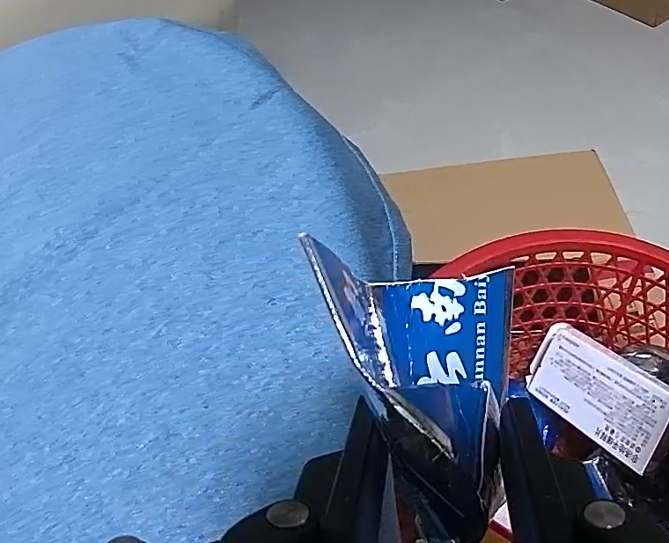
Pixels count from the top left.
[request] what depth is the blue cushion at x=43, y=331 at
Use centimetres.
[reply] 26.2 centimetres
[request] Work out which of the spot at pixel x=76, y=126 and the spot at pixel x=513, y=151 is closer to the camera.
[reply] The spot at pixel x=76, y=126
[request] What distance is the spot at pixel x=211, y=532 from the camera at? Use centimetres.
[reply] 18.9 centimetres
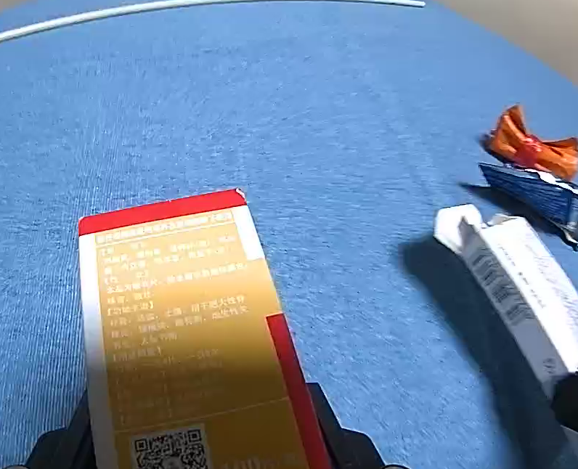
[request] what depth is the red-and-yellow box at x=192, y=354 at
Use centimetres.
[reply] 9.2 centimetres
[request] Work out which of the spot at pixel x=494, y=364 and the spot at pixel x=91, y=463 is closer to the camera.
[reply] The spot at pixel x=91, y=463
[request] What distance is the thin white rod at x=202, y=1 from the camera at? Use centimetres.
[reply] 41.0 centimetres
